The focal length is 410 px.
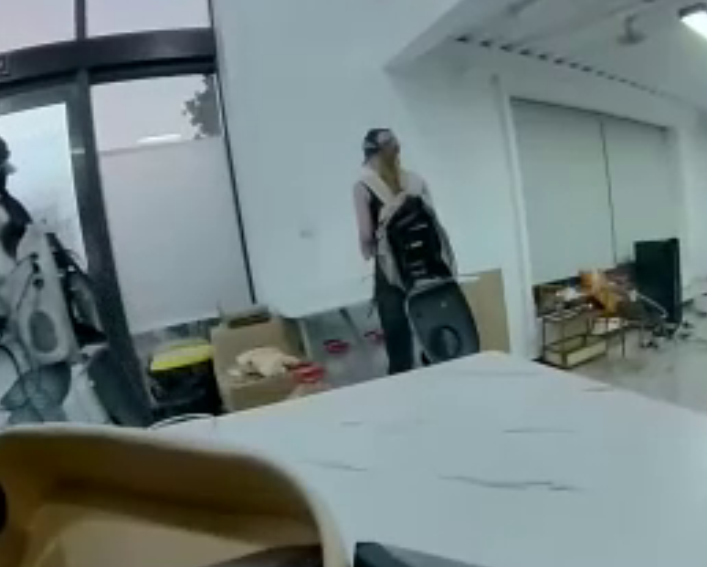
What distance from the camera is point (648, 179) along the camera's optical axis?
4.369 metres

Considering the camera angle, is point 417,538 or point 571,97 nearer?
point 417,538

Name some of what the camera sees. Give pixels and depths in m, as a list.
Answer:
- container (108, 497): 0.129 m

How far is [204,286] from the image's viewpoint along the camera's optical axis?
2804 millimetres

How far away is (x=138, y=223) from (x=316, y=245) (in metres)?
1.227

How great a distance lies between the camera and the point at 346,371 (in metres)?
2.303

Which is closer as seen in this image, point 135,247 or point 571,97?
point 135,247

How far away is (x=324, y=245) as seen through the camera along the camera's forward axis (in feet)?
9.374

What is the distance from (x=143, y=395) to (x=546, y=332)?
3332 mm

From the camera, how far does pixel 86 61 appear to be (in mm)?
2438

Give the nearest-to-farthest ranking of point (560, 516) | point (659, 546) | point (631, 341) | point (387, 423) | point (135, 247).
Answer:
point (659, 546)
point (560, 516)
point (387, 423)
point (135, 247)
point (631, 341)

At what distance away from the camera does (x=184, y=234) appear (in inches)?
108.84

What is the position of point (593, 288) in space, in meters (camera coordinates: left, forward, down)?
(-2.226, 3.572, 0.002)

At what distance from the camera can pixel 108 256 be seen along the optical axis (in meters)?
2.557

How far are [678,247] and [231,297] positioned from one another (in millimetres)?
4444

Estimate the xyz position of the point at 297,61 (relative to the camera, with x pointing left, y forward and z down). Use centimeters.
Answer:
(39.0, 282.3, -158.1)

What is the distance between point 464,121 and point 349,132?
1.030 metres

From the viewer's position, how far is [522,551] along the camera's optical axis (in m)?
0.264
